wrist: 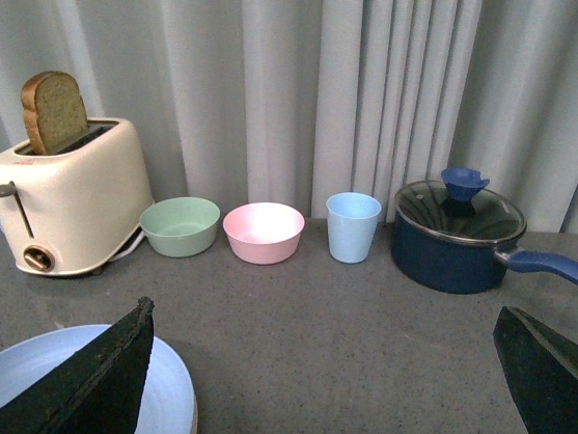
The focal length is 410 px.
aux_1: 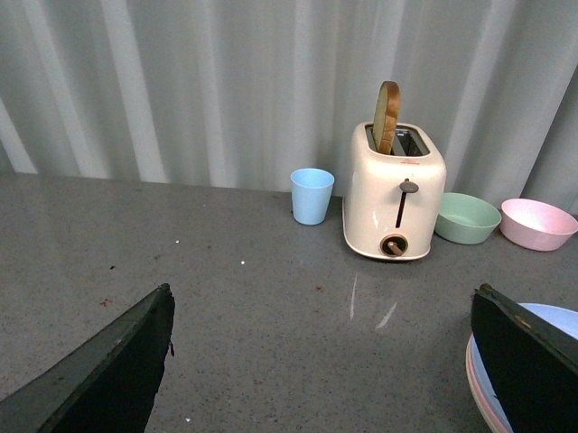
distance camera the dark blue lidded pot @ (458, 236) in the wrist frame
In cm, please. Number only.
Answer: 49.5
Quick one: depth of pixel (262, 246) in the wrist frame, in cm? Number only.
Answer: 55.6
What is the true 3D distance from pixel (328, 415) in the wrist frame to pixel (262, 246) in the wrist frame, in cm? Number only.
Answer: 24.2
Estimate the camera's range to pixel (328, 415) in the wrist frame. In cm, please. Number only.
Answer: 37.5
